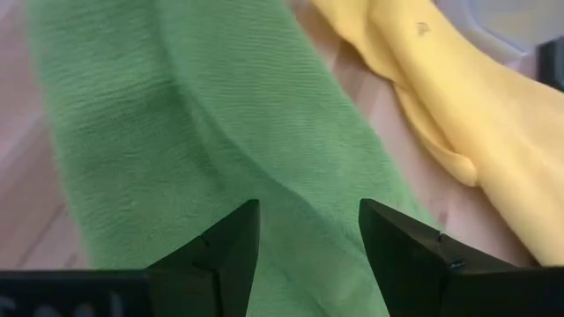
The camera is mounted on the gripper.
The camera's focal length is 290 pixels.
- Estimate the vertical offset, in the end effector's frame, from the end-effector axis to the yellow towel @ (x=485, y=114).
- Up 0.4 inches.
- Estimate the vertical offset, in the end effector's frame, from the end-effector axis to the green towel @ (x=206, y=119).
- Up 1.0 inches.
- Question for the scene: gripper goes 0.6 inches ahead in its facing direction — is the green towel @ (x=206, y=119) still beyond it? Return a boolean.
- True
- how far forward along the gripper's pointing direction is the yellow towel @ (x=485, y=114) relative to the finger tips
- 5.2 inches.
- Need the left-right offset of the yellow towel @ (x=485, y=114) wrt the fingertips.
- Right 6.0 inches.
